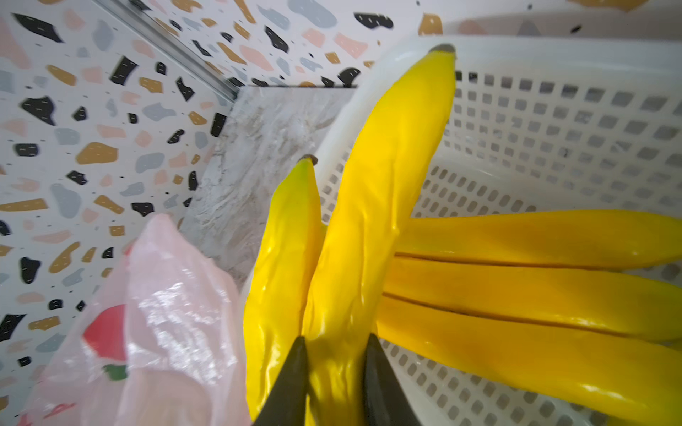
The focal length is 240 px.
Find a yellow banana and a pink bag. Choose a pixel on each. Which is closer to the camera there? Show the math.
Yellow banana: pixel (581, 238), depth ≈ 13.0 cm
Pink bag: pixel (147, 364), depth ≈ 20.8 cm
Depths: 13.0 < 20.8
Answer: yellow banana
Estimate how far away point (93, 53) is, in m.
0.42
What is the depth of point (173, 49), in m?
0.48
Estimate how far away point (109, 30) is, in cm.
42.9
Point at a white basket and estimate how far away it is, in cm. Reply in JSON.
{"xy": [562, 135], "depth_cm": 14.6}
